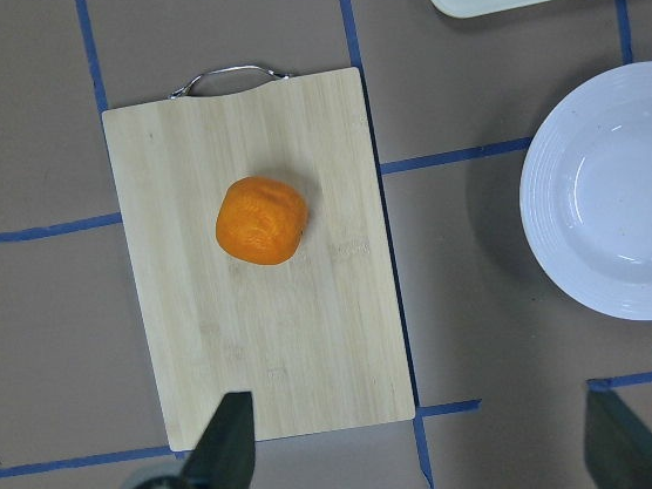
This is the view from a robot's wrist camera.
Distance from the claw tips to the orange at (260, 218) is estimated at 30.6 centimetres.
